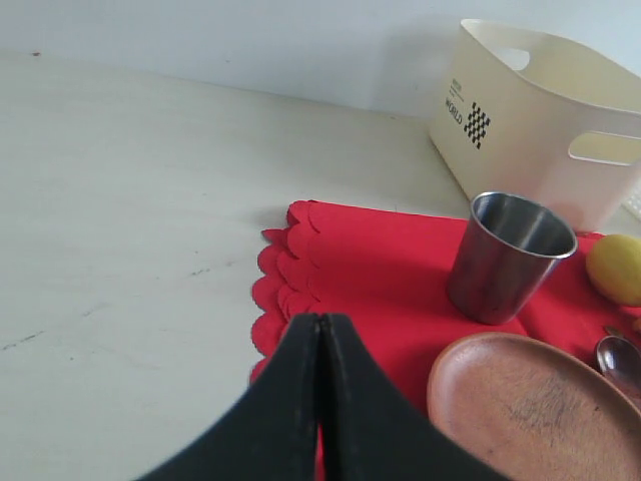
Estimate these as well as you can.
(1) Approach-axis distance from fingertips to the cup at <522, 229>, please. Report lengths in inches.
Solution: 9.7 in.
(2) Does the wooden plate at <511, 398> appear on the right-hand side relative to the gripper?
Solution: Yes.
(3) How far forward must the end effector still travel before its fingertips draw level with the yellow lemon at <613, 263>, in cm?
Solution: 27.3 cm.
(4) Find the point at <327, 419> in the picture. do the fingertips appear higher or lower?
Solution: Higher.
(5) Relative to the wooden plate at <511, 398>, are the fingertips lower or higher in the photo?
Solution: Higher.
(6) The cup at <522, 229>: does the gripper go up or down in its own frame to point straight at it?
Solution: Down.
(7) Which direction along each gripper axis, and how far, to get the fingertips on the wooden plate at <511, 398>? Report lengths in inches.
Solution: 4.7 in right, 5.6 in down, 5.9 in forward.
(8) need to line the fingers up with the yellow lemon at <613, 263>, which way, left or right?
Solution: Right.
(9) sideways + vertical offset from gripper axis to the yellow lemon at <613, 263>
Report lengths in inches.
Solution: 9.6 in right, 4.2 in down.
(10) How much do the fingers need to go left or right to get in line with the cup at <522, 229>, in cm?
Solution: 15.2 cm right.
